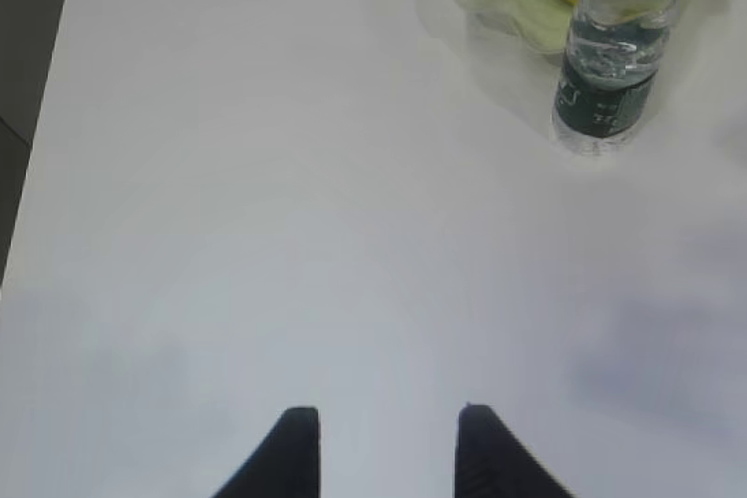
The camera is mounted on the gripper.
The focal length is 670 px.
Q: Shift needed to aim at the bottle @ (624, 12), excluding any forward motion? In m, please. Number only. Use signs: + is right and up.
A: (0.137, 0.075)
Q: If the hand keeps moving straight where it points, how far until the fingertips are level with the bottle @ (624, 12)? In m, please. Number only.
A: 0.313
